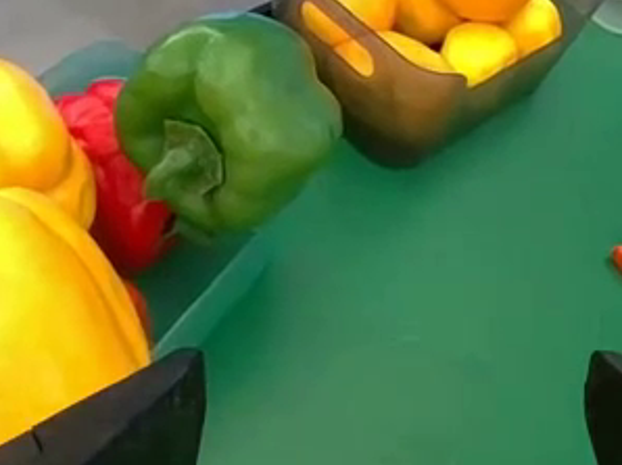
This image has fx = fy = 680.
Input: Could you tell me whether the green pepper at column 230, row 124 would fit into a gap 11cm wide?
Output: yep
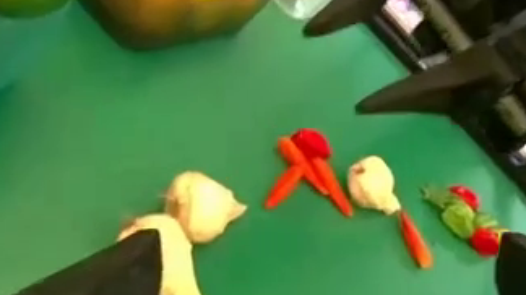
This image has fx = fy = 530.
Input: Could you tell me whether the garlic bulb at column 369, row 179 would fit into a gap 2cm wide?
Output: nope
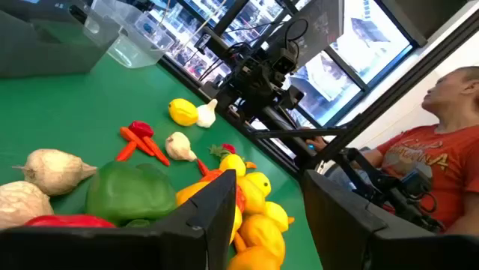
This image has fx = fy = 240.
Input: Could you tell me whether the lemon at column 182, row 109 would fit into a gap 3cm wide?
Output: nope
